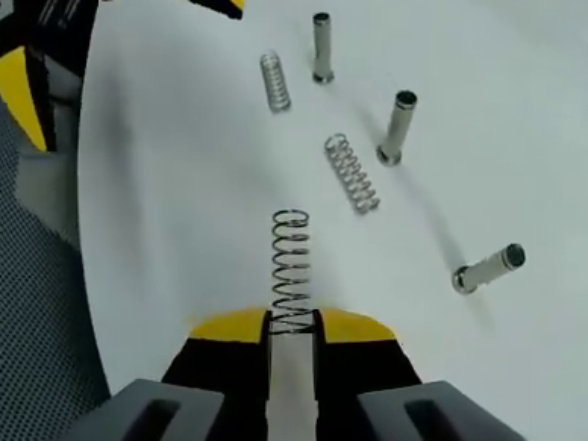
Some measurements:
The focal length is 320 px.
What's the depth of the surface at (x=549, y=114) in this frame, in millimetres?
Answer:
The surface at (x=549, y=114) sits about 206 mm away.
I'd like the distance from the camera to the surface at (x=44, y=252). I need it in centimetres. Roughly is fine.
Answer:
Close to 19 cm.
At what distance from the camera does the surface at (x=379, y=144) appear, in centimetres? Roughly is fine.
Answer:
Maybe 21 cm.
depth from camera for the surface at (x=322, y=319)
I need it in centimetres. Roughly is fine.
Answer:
Somewhere near 11 cm.
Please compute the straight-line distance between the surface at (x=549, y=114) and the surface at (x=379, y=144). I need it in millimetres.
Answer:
approx 174 mm
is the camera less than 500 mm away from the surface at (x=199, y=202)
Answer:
Yes
